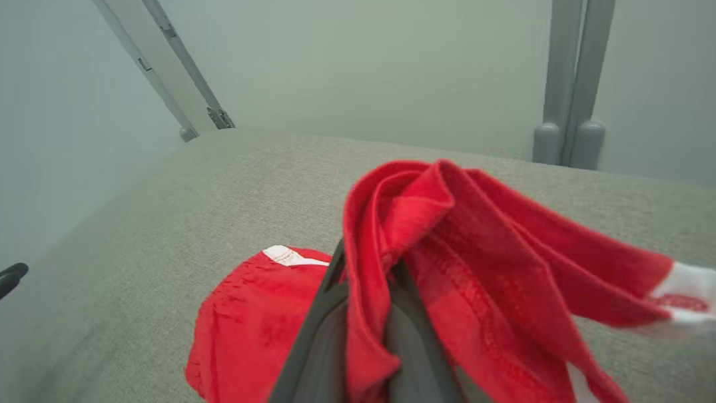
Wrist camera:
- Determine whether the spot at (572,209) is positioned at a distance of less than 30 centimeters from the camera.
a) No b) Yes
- b)
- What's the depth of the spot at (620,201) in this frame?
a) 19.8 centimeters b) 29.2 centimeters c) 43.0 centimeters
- a)
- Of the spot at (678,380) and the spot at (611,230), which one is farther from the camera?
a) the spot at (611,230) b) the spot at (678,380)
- a)
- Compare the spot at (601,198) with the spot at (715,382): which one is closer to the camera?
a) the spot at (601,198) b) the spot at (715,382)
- b)
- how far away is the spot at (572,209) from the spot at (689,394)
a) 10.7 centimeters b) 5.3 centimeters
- a)
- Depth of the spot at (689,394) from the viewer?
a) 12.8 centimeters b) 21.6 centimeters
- a)
